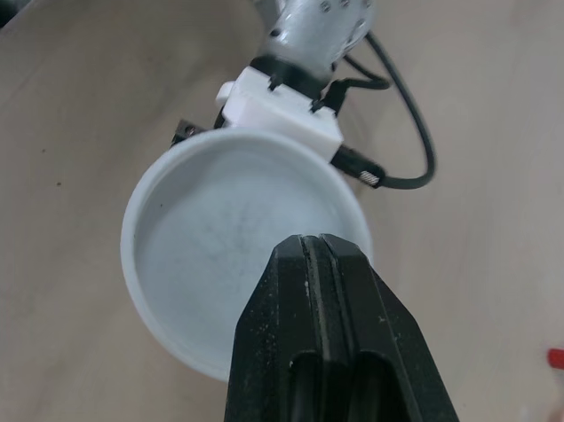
How long would a straight line from point (18, 356) to the white round plastic lid at pixel (219, 238) be? [millimeters]
166 mm
the white round plastic lid at pixel (219, 238) vs point (277, 285), which is further away
the white round plastic lid at pixel (219, 238)
Distance between point (240, 78) and point (277, 285) please
[millimeters]
109 mm
distance from camera to point (210, 193)? [millimeters]
103 mm
Does the gap between the lens and point (240, 78) exceed 60 mm? Write 1 for yes and 0 for no.
1
